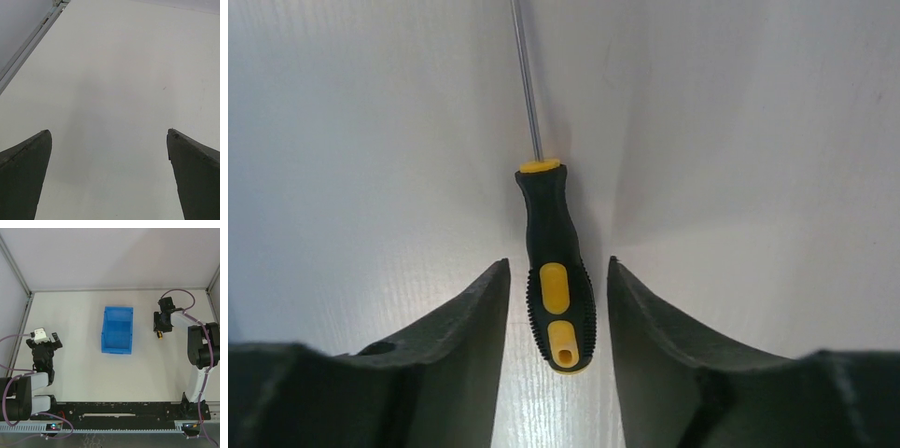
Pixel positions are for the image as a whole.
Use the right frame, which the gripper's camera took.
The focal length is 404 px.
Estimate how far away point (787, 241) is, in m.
0.15
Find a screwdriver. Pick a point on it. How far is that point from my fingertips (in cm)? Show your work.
Where the fingertips would meet: pixel (557, 269), depth: about 14.9 cm
Screwdriver: pixel (549, 219), depth: about 13.9 cm
Ahead = object depth - fingertip depth = 13.9 - 14.9 = -1.0 cm
Right of the fingertips: about -0.3 cm
Down from the fingertips: about -1.9 cm
Distance = sqrt(ahead^2 + right^2 + down^2) = sqrt((-1.0)^2 + (-0.3)^2 + (-1.9)^2) = 2.2 cm
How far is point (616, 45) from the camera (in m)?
0.13
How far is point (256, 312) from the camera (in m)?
0.18
